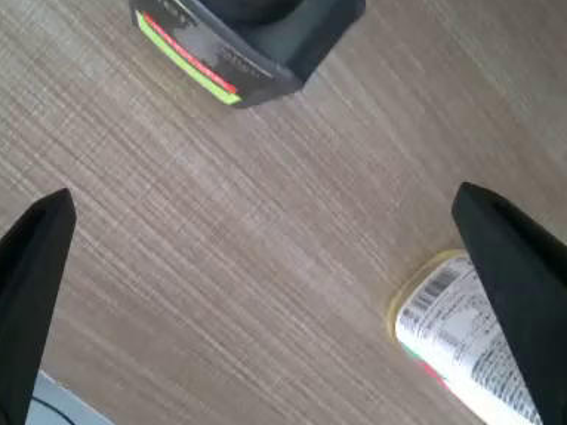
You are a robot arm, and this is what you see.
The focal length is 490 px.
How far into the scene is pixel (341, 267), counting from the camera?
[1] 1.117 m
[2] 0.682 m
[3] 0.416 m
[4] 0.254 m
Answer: 4
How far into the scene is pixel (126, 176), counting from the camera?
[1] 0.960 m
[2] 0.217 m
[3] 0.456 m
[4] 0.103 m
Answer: 2
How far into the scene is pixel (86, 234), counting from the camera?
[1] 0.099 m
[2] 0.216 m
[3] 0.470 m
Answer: 2
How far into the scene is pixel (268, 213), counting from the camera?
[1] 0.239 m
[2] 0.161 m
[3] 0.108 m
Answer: 1
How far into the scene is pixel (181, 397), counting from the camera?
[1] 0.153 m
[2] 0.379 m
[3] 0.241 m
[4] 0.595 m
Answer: 3
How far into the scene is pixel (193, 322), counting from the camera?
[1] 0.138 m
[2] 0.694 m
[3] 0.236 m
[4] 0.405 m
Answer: 3
